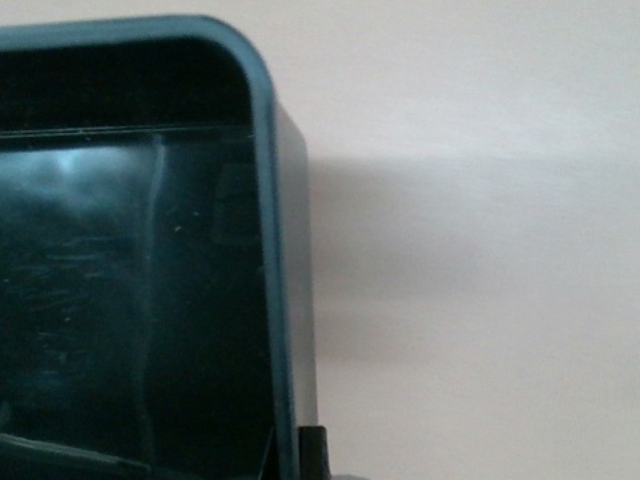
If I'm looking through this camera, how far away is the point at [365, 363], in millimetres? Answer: 311 millimetres
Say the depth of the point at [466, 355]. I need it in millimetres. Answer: 303 millimetres
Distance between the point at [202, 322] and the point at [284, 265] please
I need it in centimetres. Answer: 12.5 centimetres
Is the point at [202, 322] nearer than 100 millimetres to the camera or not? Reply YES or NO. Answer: NO
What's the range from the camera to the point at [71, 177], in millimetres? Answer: 208 millimetres
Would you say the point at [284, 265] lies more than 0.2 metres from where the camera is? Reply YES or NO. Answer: NO
